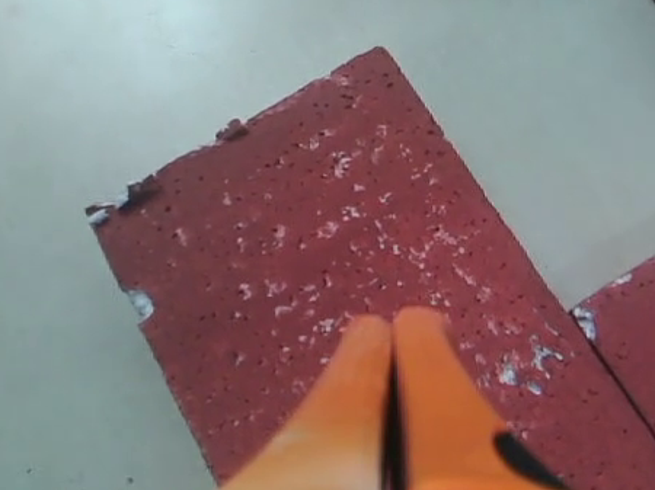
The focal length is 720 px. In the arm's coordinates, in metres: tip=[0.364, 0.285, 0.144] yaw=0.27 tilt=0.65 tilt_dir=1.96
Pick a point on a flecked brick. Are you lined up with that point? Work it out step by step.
Flecked brick: at (328, 252)
Spot straight below the gripper: (424, 381)
Gap right in the picture ≈ -0.031 m
Gap up in the picture ≈ 0.040 m
Picture right, in the arm's axes = (cos(yaw), sin(yaw)) = (cos(0.27), sin(0.27)) = (0.964, 0.267)
Picture up, in the arm's axes = (-sin(yaw), cos(yaw)) = (-0.267, 0.964)
Move = gap right × picture right + gap up × picture up = -0.031 × (0.964, 0.267) + 0.040 × (-0.267, 0.964) = (-0.041, 0.030) m
New position = tip + move = (0.364, 0.285) + (-0.041, 0.030) = (0.323, 0.315) m
Length of the move = √((-0.041)² + 0.030²) = 0.051 m
Lined up (within 0.02 m)? 0.051 ≥ 0.02, so no
